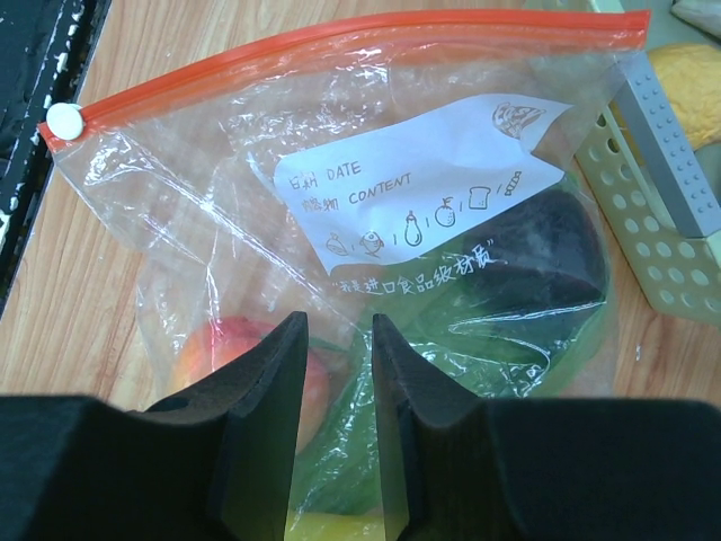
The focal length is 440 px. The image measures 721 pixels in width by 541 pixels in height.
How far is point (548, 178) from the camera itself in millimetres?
191

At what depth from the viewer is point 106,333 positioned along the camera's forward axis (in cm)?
24.1

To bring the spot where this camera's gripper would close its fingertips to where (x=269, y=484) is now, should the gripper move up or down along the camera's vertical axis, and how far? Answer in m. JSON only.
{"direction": "down", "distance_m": 0.022}

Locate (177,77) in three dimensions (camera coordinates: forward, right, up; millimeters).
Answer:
(166, -69, 73)

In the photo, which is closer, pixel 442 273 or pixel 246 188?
pixel 442 273

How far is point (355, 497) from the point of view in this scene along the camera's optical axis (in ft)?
0.626

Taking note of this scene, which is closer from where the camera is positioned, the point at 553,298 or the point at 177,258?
the point at 553,298

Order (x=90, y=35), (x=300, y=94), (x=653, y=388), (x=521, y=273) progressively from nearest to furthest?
(x=300, y=94) → (x=521, y=273) → (x=90, y=35) → (x=653, y=388)

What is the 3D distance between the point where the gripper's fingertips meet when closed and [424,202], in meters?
0.059

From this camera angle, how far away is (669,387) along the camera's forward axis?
0.262m

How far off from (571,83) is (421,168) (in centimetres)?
7.1

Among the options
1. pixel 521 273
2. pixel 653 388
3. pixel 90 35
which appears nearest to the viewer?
pixel 521 273

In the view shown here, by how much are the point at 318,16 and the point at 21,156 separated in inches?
7.12

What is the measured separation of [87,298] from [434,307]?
0.190m

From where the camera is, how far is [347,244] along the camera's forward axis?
17.4 cm

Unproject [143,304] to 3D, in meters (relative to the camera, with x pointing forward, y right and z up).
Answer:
(0.242, -0.118, -0.021)

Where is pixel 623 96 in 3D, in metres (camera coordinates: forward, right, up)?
(0.178, 0.110, 0.070)

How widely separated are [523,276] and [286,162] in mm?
105

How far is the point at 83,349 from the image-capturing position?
0.787 ft

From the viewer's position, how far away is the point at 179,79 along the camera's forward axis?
166mm

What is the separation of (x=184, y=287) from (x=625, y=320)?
0.847ft

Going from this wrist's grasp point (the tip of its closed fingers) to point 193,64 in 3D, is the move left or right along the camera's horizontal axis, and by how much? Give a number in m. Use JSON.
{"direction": "left", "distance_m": 0.054}

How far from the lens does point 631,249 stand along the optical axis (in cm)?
24.7

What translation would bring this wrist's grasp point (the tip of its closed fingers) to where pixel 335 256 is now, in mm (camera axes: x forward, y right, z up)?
(35, -3, 24)

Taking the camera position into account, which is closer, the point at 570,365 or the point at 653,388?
the point at 570,365

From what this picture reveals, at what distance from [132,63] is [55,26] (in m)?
0.046

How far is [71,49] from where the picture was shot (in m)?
0.240
